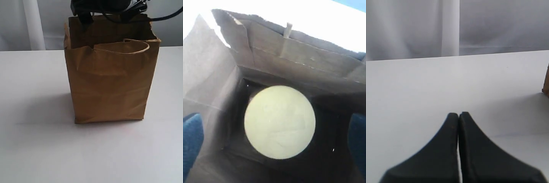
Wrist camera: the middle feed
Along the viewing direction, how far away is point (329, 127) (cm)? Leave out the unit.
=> 37.4
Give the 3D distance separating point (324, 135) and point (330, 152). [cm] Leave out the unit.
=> 3.2
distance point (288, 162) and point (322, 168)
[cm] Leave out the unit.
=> 6.4
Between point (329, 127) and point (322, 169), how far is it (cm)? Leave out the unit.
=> 7.8
